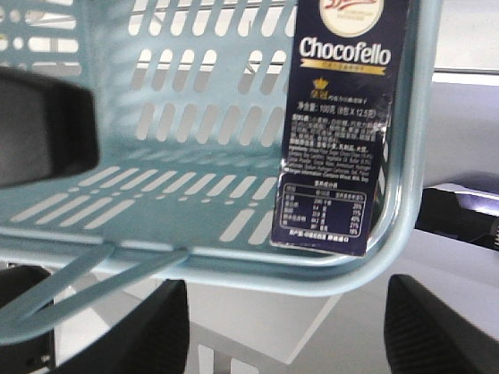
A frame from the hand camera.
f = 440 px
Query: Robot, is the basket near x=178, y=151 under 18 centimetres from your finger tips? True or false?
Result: False.
